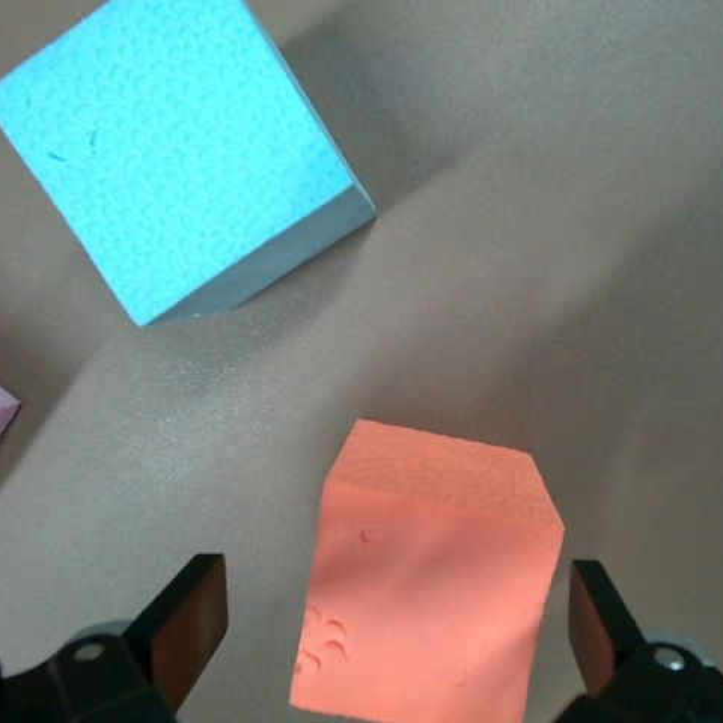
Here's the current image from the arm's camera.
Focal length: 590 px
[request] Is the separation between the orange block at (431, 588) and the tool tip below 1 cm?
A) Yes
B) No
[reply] B)
